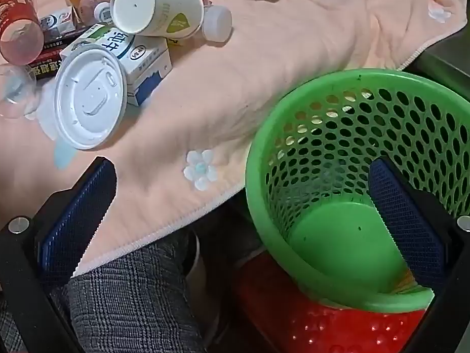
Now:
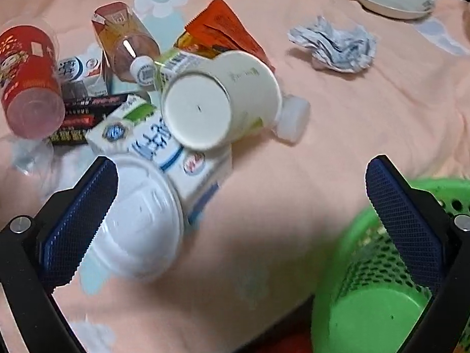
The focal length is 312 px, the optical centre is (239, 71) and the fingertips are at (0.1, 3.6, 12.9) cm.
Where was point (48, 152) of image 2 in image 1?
[31, 83]
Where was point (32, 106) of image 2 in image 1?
[19, 34]
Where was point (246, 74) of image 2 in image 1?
out of view
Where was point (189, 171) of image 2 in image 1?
[134, 58]
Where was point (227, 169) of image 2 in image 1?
[166, 62]
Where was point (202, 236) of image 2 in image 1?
[147, 111]
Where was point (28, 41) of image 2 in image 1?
out of view
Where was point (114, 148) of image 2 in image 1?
[79, 52]
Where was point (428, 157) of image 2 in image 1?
[342, 48]
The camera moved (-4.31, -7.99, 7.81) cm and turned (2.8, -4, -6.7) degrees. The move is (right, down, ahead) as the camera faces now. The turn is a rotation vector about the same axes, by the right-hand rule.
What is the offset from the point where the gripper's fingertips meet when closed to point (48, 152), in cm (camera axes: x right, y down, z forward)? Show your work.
Same point in image 1: (31, 83)
Lens distortion: too large to triangulate
Depth ≈ 27.8 cm
Right of the camera ≈ -20.3 cm
Down from the camera ≈ 8.6 cm
Offset = (right, down, depth) - fingertips = (-20.3, 8.6, 27.8) - (0.1, 3.6, 12.9) = (-20.4, 5.0, 14.9) cm
If I closed now, would that point be between the fingertips? no
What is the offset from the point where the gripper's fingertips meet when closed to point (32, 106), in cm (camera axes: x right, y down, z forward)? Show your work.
Same point in image 1: (19, 34)
Lens distortion: too large to triangulate
Depth ≈ 21.5 cm
Right of the camera ≈ -17.1 cm
Down from the camera ≈ 2.9 cm
Offset = (right, down, depth) - fingertips = (-17.1, 2.9, 21.5) - (0.1, 3.6, 12.9) = (-17.2, -0.7, 8.6) cm
If I closed now, would that point be between the fingertips? no
